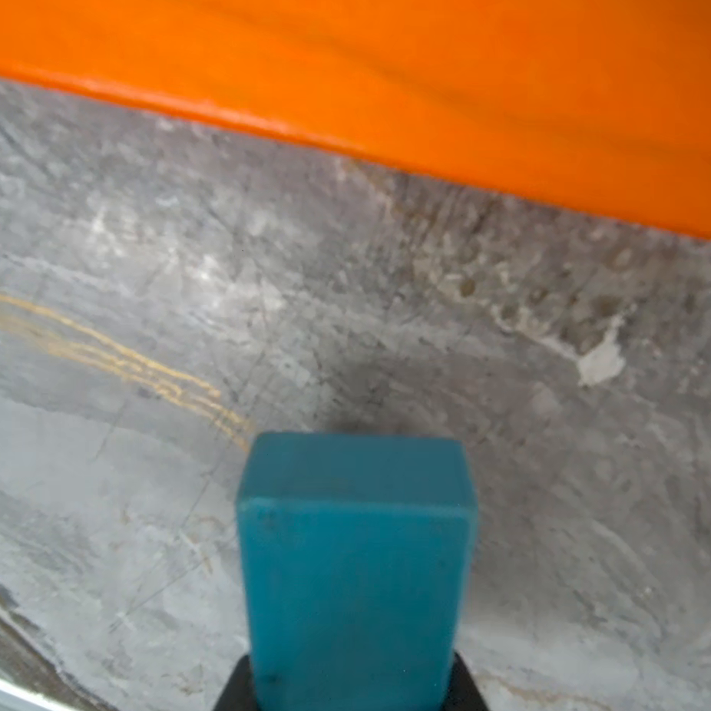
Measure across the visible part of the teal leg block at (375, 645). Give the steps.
Real span ≈ 2.9 cm
Edge pixels: (252, 645), (452, 645)
Span in the image = 452 - 252 = 200 px
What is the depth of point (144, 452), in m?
0.097
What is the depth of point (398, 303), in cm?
7.7
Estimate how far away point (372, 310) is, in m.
0.078
